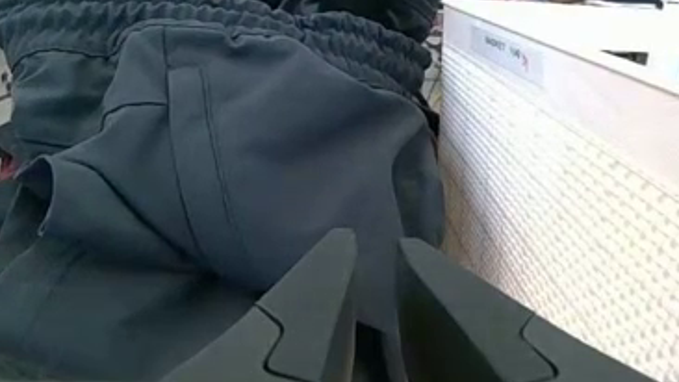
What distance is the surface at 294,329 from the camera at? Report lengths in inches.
About 2.8in from the camera.
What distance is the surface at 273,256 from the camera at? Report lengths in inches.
About 9.1in from the camera.
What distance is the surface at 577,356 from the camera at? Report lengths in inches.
About 2.6in from the camera.
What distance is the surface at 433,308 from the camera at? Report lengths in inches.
About 3.2in from the camera.
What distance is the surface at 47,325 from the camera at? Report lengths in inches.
About 8.0in from the camera.
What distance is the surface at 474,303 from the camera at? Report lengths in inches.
About 3.1in from the camera.
